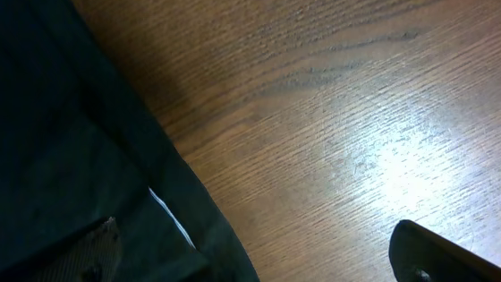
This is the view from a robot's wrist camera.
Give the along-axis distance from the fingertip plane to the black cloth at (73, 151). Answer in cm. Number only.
6.3
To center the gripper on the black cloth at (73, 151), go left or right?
left
